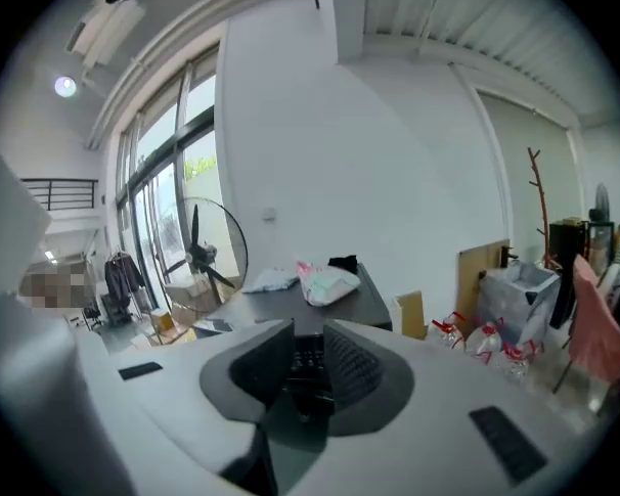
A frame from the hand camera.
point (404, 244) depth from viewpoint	115 cm.
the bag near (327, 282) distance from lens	48 cm.
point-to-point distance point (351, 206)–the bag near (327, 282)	87 cm.
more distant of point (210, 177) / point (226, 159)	Point (210, 177).
